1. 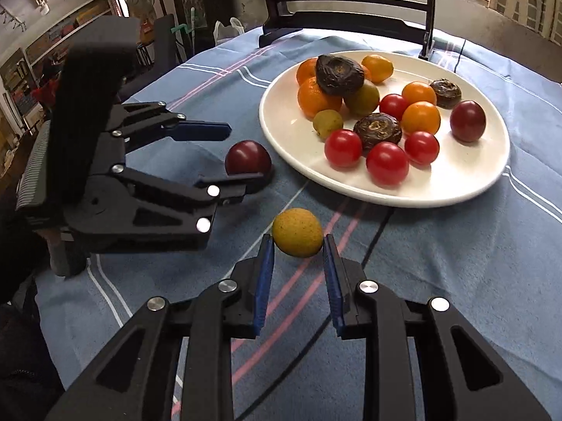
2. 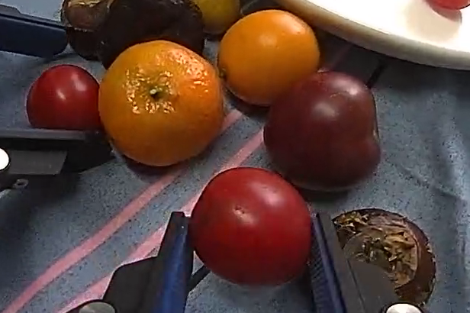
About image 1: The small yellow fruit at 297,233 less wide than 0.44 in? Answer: Nope.
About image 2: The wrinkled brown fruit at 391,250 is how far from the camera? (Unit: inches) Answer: About 5.3 in.
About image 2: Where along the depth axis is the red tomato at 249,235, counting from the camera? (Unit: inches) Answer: About 4.3 in.
